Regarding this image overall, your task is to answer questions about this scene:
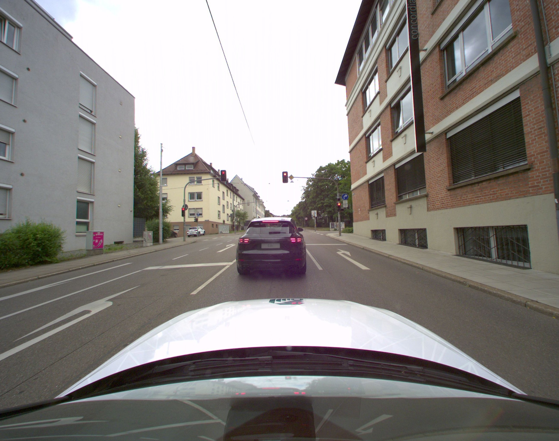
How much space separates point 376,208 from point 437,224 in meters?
5.99

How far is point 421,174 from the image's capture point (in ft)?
32.6

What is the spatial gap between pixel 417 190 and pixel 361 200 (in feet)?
23.3

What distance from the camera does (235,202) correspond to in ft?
187

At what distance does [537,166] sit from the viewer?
533 cm

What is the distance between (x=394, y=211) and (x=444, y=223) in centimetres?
390

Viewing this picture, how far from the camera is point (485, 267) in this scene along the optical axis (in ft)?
19.1

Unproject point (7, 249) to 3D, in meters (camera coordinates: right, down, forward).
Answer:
(-10.29, 1.12, 7.78)

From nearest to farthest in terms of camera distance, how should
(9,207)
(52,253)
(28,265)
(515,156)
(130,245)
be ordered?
(515,156) → (28,265) → (52,253) → (9,207) → (130,245)

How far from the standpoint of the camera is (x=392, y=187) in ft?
41.0

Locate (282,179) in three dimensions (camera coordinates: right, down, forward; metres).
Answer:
(-0.11, -3.62, 19.42)

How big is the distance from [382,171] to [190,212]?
33472mm

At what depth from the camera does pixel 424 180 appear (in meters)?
9.83

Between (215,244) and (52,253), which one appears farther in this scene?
(215,244)

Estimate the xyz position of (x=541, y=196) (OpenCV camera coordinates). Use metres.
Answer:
(6.48, -0.57, 5.24)

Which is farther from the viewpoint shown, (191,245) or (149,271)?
(191,245)

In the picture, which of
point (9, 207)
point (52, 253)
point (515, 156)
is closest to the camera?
point (515, 156)

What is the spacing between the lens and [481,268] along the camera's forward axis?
18.8ft

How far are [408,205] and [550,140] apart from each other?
5.95 m

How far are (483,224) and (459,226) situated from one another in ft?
3.09

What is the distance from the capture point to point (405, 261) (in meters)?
7.36

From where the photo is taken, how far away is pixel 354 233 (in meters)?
19.6

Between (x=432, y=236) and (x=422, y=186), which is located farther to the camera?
(x=422, y=186)
